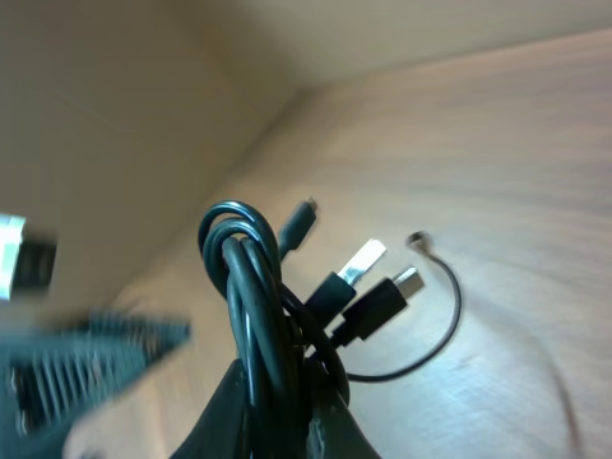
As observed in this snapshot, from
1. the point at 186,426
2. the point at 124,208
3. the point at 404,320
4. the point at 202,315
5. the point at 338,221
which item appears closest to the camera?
the point at 404,320

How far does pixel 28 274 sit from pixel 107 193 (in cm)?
62.1

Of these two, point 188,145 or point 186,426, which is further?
point 188,145

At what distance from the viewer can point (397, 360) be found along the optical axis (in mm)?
338

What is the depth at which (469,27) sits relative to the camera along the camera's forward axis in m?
0.562

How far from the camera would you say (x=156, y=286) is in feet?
2.520

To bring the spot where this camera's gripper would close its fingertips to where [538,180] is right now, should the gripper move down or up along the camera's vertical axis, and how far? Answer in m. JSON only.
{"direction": "up", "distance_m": 0.077}

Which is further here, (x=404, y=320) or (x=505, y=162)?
(x=505, y=162)

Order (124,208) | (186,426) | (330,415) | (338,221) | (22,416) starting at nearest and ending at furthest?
(330,415)
(22,416)
(186,426)
(338,221)
(124,208)

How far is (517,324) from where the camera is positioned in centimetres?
29.7

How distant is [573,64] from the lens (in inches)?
17.19

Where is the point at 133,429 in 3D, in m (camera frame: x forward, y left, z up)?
(0.508, 0.219, -0.253)

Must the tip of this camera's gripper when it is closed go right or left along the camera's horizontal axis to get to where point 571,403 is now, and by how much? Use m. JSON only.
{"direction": "right", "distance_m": 0.160}

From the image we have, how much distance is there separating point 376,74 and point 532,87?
13.42 inches

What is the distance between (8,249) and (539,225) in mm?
379

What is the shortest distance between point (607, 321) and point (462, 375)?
0.095 m

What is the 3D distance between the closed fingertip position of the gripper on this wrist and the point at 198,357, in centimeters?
46.4

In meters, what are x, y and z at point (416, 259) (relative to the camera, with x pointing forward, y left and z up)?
(0.397, -0.103, -0.028)

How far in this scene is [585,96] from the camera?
15.60 inches

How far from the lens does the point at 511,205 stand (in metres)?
0.368

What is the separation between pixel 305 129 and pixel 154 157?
0.322m

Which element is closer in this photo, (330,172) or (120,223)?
(330,172)

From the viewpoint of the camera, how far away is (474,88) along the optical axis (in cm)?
52.2

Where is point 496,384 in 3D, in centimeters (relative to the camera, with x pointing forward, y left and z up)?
(27.9, -12.5, -10.2)

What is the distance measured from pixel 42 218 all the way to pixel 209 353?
513 mm

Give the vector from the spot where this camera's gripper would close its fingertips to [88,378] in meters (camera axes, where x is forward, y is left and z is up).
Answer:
(0.098, 0.099, -0.037)

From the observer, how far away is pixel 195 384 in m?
0.486
